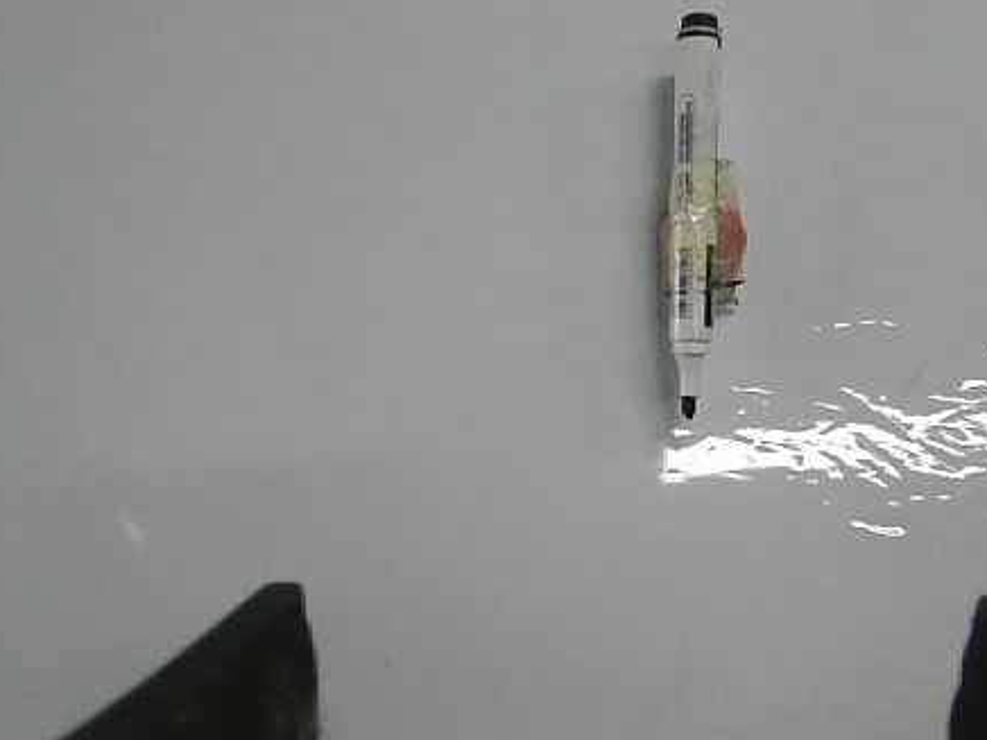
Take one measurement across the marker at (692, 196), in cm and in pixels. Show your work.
Actual size ≈ 13.5 cm
Edges: (690, 417), (695, 12)
Size in pixels = √((695 − 690)² + (417 − 12)²) = 405 px
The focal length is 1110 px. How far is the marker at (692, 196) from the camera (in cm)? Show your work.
Distance from the camera = focal length × actual size / size in pixels = 1110 × 13.5 / 405 = 37.0 cm
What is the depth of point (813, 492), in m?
0.390
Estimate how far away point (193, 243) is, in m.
0.387
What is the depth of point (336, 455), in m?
0.382
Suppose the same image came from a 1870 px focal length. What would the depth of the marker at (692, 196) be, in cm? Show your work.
Distance from the camera = focal length × actual size / size in pixels = 1870 × 13.5 / 405 = 62.3 cm
